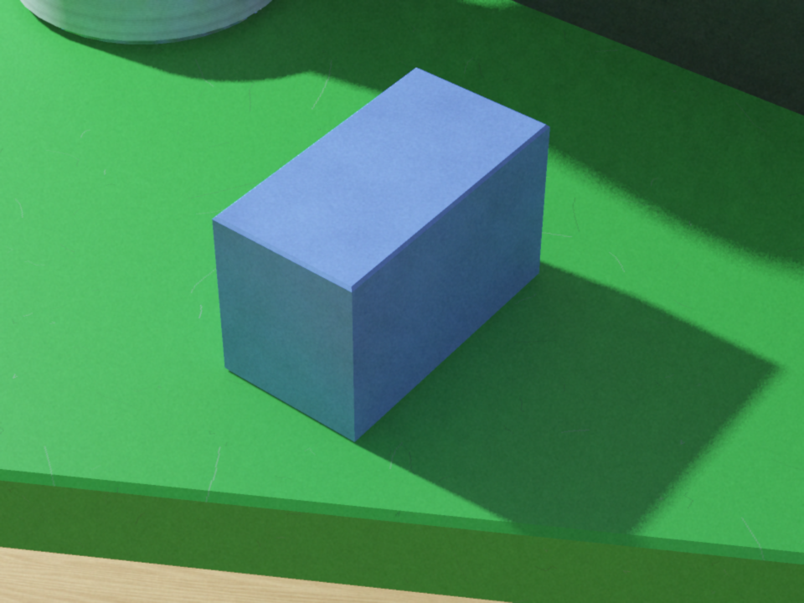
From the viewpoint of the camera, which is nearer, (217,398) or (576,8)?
(217,398)

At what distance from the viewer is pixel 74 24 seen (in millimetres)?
574

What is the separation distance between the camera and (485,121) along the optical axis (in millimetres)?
460

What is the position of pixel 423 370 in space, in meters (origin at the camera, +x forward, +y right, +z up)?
(0.460, 0.006, -0.018)

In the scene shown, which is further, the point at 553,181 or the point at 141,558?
the point at 553,181

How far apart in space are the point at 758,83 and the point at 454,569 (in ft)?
0.669

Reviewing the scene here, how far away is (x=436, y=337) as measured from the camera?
1.502 feet

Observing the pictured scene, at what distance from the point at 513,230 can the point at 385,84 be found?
4.42 inches

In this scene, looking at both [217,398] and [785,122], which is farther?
[785,122]

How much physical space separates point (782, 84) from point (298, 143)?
0.496 ft

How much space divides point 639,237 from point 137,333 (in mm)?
145

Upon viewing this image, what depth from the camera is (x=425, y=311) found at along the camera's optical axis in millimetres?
446

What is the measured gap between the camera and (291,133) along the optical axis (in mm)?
543

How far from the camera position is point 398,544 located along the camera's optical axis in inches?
17.11

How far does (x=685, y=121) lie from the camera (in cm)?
54.8

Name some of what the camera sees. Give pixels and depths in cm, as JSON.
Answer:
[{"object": "block", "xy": [380, 249], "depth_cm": 42.1}]

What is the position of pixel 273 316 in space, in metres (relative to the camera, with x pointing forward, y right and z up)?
(0.437, -0.032, -0.004)

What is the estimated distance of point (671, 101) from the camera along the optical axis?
1.825ft
